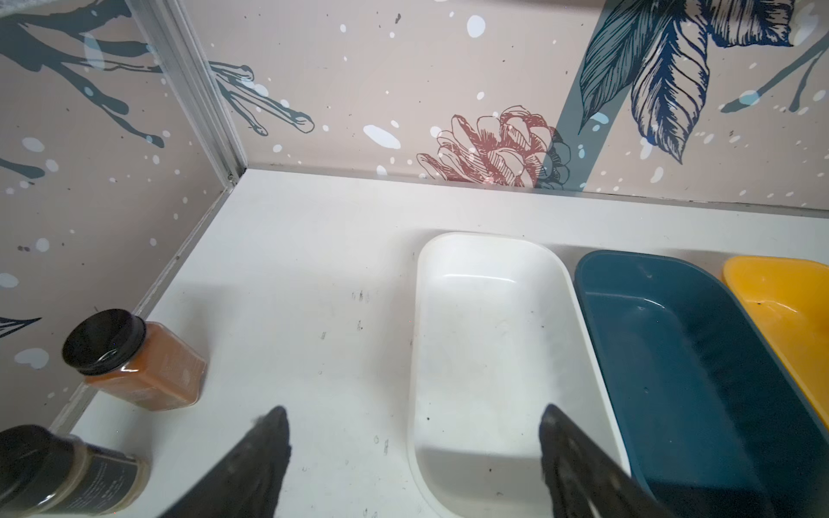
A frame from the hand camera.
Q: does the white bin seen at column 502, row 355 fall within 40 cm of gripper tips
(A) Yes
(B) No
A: (A) Yes
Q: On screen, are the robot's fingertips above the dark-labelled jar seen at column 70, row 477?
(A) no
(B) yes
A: (B) yes
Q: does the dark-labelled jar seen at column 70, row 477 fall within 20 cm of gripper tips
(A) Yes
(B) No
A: (B) No
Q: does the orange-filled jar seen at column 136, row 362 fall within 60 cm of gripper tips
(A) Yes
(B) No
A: (A) Yes
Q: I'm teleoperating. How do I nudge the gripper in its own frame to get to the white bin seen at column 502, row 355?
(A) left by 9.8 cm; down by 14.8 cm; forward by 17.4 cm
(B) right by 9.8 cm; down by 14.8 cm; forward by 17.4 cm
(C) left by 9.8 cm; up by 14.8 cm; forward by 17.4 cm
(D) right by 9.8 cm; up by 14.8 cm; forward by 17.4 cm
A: (B) right by 9.8 cm; down by 14.8 cm; forward by 17.4 cm
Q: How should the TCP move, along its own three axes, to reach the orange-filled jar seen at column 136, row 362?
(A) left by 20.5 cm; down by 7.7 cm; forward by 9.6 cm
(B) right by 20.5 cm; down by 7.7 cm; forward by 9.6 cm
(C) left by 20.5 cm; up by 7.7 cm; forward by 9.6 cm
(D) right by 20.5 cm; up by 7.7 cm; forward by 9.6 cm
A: (A) left by 20.5 cm; down by 7.7 cm; forward by 9.6 cm
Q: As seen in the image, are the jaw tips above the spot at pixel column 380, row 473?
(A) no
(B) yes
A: (B) yes
